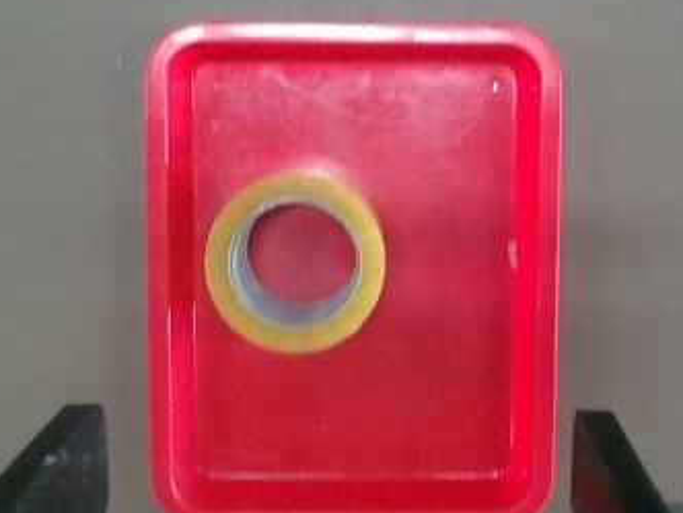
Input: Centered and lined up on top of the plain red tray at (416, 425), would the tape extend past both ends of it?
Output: no
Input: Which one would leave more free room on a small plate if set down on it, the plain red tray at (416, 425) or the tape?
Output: the tape
